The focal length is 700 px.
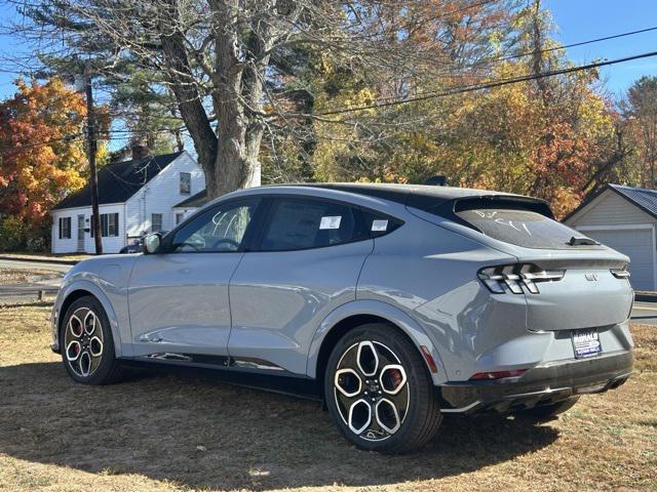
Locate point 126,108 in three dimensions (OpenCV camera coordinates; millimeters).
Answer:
(-4339, -2970, 15016)

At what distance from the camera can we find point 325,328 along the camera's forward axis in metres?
4.56

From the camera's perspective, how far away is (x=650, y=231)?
1120 inches

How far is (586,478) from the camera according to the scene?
3.99 metres

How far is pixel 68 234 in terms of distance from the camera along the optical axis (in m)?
44.1

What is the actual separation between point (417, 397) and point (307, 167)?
17335mm

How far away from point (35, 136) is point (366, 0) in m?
33.7

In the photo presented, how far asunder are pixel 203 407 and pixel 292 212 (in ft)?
5.74

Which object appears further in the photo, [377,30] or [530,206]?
[377,30]

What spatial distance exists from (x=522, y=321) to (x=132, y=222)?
39.4m

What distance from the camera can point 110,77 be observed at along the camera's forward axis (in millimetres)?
13125

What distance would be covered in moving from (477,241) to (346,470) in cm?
156

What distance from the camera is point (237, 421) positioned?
515 centimetres

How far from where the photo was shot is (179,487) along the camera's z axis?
3812mm

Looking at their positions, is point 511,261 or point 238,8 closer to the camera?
point 511,261

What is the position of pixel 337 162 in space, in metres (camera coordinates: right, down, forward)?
(0.28, -2.66, 22.20)

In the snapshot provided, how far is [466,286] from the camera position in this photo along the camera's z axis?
13.1 feet

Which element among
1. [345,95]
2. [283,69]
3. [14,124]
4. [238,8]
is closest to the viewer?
[238,8]

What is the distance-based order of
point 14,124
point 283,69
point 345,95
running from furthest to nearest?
point 14,124
point 345,95
point 283,69

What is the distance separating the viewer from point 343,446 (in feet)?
14.9

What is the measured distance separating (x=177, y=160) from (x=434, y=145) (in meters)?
20.4

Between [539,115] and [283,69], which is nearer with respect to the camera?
[283,69]

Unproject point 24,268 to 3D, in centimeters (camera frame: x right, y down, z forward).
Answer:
(-1264, 92, 2900)
